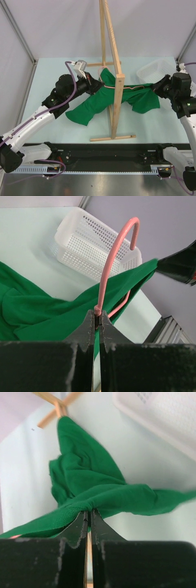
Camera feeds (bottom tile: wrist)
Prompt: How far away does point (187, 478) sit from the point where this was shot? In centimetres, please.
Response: 35 centimetres.

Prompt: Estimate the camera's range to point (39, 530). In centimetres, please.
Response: Approximately 15 centimetres.

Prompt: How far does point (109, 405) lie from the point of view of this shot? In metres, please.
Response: Its depth is about 0.46 metres.

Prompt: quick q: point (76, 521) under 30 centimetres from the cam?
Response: yes

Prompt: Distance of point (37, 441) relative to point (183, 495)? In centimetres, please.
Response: roughly 58 centimetres

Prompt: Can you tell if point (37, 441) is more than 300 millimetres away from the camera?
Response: yes

